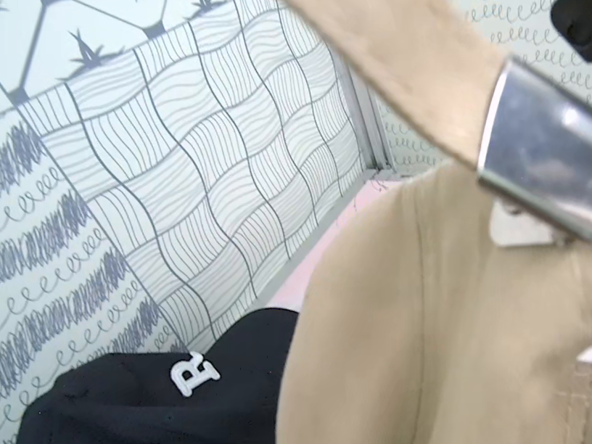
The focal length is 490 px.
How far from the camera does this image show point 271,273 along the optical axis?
0.636 m

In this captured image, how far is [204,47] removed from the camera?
554 millimetres

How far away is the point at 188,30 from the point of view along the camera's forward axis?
53.9 cm

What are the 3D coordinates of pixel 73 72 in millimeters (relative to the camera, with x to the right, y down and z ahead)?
(-168, -111, 461)

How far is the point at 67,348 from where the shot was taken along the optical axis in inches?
18.14

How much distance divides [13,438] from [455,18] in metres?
0.474

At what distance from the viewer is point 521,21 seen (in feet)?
1.788

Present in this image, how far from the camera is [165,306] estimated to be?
52.8 cm

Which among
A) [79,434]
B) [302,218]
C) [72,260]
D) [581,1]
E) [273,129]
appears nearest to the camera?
[581,1]

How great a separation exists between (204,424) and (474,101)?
0.347 meters

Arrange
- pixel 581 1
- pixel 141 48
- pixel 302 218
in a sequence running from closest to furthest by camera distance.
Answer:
pixel 581 1 → pixel 141 48 → pixel 302 218

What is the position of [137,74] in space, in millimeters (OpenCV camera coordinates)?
(-132, -123, 500)

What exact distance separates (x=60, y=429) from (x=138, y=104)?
0.266 meters

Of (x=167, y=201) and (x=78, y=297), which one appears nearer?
(x=78, y=297)

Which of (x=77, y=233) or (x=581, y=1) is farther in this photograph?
(x=77, y=233)

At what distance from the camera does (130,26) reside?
495mm

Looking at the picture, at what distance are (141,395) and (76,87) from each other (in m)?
0.238

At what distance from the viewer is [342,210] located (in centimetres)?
71.1

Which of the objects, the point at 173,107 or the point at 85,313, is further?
the point at 173,107

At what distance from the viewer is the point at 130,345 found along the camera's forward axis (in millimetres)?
502

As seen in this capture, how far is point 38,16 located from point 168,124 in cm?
12.2

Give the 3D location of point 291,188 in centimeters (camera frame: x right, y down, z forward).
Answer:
(0.1, -4.0, 65.6)
